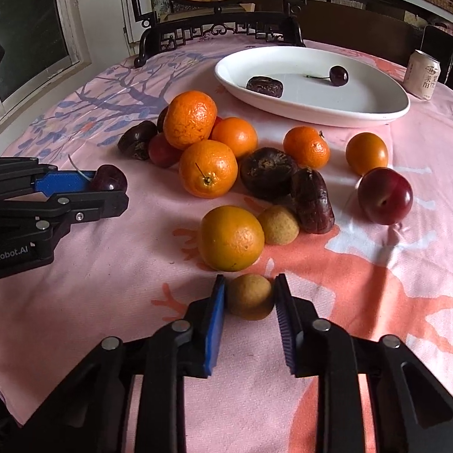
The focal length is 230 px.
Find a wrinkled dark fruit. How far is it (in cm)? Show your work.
Location: (310, 193)
Opposite edges: (302, 169), (320, 234)
Span in pixels = sqrt((320 - 302)^2 + (234 - 169)^2) = 67 px
Actual span ≈ 3.9 cm
Depth = focal length * actual span / span in pixels = 230 * 3.9 / 67 = 13.4 cm
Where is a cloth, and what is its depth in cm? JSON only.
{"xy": [449, 280], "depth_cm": 12.1}
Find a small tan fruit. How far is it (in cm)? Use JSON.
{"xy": [248, 292], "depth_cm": 10.7}
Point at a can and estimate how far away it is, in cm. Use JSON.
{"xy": [421, 74], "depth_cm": 27.0}
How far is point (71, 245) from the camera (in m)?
0.143
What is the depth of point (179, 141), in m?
0.152
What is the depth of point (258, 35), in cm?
42.4
